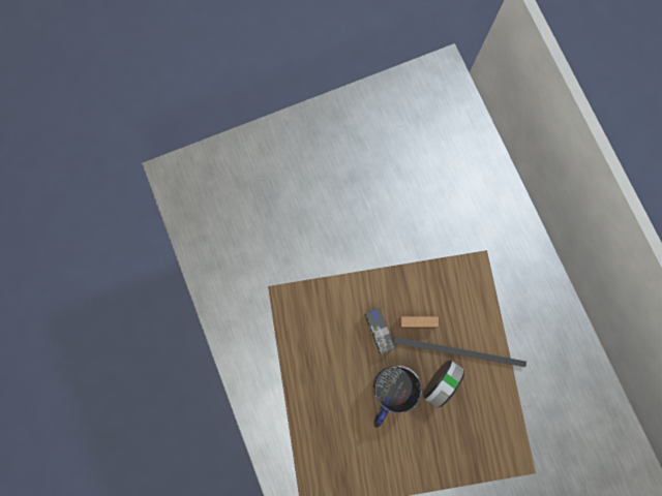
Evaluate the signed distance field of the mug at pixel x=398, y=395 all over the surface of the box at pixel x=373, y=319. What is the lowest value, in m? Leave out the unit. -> 0.026
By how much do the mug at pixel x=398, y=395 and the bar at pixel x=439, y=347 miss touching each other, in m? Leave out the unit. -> 0.043
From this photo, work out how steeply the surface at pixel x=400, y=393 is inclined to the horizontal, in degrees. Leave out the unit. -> 0
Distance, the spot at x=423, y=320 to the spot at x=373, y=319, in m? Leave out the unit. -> 0.091
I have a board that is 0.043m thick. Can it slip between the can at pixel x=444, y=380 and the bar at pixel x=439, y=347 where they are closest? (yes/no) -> no
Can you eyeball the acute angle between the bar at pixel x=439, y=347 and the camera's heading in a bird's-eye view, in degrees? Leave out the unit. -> 79
